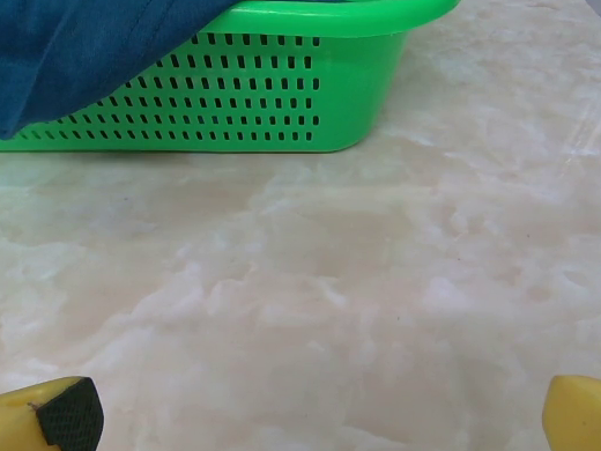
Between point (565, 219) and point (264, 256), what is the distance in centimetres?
15.4

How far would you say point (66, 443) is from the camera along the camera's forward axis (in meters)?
0.084

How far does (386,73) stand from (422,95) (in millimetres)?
92

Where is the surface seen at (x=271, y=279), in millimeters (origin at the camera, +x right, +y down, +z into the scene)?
(-13, 24, 207)

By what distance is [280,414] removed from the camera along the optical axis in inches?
6.55

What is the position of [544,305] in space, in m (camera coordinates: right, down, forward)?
(0.107, 0.035, 0.193)

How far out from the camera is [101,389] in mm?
175

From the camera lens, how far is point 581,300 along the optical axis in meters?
0.194

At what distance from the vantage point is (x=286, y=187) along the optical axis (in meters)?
0.247

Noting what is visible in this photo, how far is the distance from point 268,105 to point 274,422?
144mm

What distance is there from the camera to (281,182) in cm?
25.0

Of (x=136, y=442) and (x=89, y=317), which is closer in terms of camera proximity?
(x=136, y=442)

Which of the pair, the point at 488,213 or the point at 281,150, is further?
the point at 281,150

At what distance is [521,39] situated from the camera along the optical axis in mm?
354

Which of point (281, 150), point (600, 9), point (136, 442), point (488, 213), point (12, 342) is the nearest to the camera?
point (136, 442)

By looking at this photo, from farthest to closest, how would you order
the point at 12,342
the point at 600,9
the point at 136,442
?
1. the point at 600,9
2. the point at 12,342
3. the point at 136,442

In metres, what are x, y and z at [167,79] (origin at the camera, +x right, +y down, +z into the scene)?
(-0.061, -0.066, 0.209)

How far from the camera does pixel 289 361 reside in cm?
18.0

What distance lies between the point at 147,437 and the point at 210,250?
0.282ft

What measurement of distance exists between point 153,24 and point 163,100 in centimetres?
6.6

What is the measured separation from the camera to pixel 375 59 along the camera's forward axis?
0.206 m

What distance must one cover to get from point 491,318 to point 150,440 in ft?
0.467
